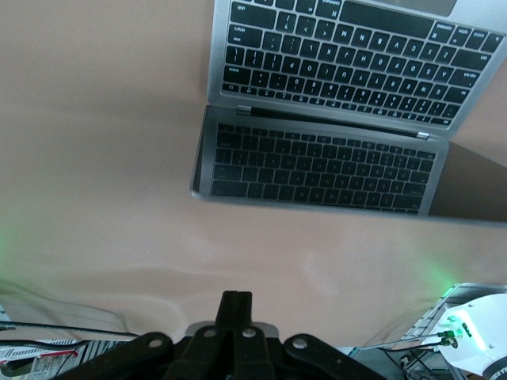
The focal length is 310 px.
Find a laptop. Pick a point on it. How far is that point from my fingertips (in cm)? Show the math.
Where the fingertips would meet: at (236, 309), depth ≈ 16.4 cm
Laptop: at (341, 99), depth ≈ 33.5 cm
Forward = object depth - fingertip depth = 33.5 - 16.4 = 17.1 cm
Right of the fingertips ≈ 10.4 cm
Down from the fingertips ≈ -16.5 cm
Straight-line distance = sqrt(forward^2 + right^2 + down^2) = sqrt(17.1^2 + 10.4^2 + (-16.5)^2) = 25.9 cm
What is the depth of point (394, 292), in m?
0.594
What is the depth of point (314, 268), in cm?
52.4
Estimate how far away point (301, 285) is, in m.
0.552
